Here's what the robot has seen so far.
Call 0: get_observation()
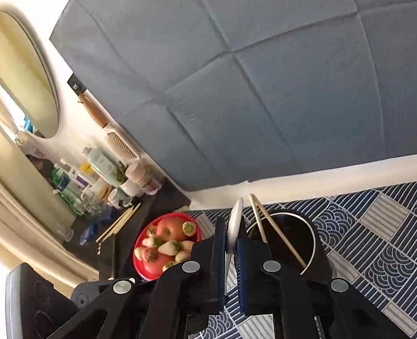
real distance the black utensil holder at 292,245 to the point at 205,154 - 32.5 cm.
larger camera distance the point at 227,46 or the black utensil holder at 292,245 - The point at 227,46.
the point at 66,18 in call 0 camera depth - 33.4 cm.
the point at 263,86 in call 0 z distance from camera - 34.5 cm.
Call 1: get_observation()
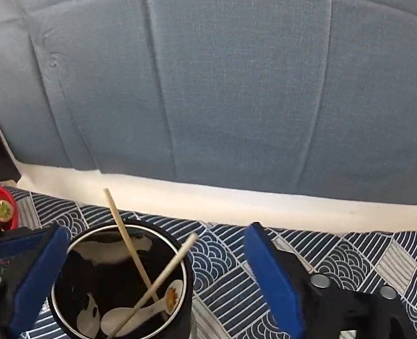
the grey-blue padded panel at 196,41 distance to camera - 28.1 cm.
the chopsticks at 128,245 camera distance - 20.1 cm.
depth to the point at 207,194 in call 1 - 43.9 cm.
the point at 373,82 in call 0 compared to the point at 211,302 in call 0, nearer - The point at 211,302 in call 0.
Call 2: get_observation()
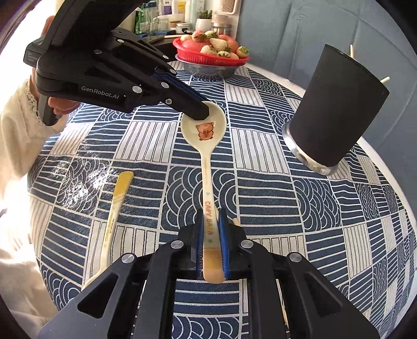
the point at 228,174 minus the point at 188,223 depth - 3.4 cm.
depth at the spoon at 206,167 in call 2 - 13.4 cm.
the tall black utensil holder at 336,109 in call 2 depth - 13.0 cm.
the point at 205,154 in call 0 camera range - 53.6 cm.
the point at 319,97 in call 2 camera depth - 14.5 cm.
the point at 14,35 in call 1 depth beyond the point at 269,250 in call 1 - 18.1 cm.
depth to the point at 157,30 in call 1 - 27.5 cm.
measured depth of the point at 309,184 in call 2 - 18.0 cm.
